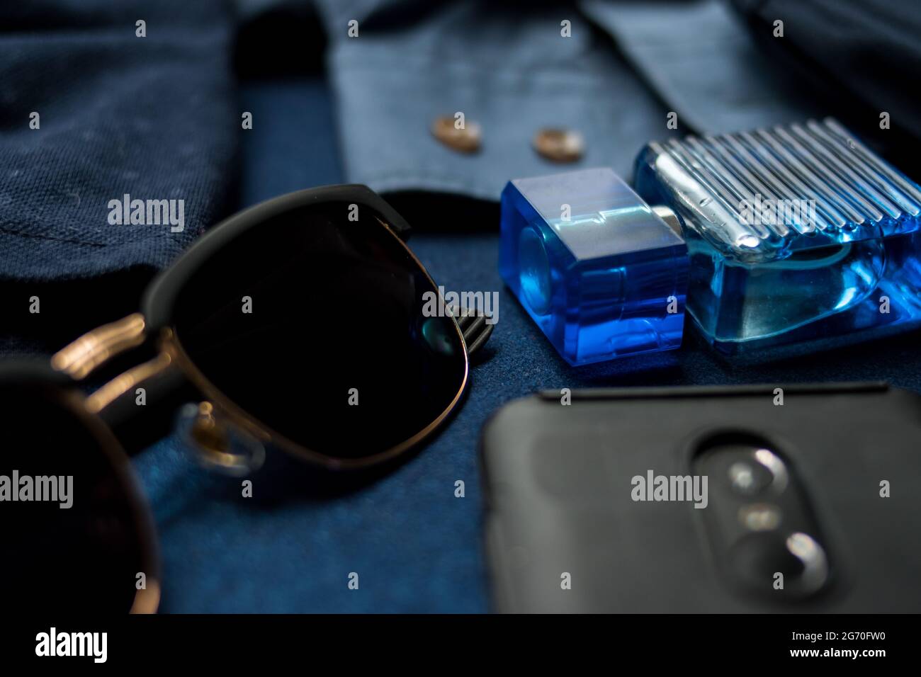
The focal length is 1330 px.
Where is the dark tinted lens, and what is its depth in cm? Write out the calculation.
Position in the image: (323, 333)
Opposite edges: (199, 270), (453, 400)
Apparent span = √((453 − 199)² + (400 − 270)²) = 285 px
True span ≈ 4.8 cm
Distance from the camera = focal length × true span / apparent span = 1330 × 4.8 / 285 = 22.4 cm
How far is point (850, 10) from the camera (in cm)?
28.9
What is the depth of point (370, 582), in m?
0.205
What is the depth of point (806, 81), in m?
0.309
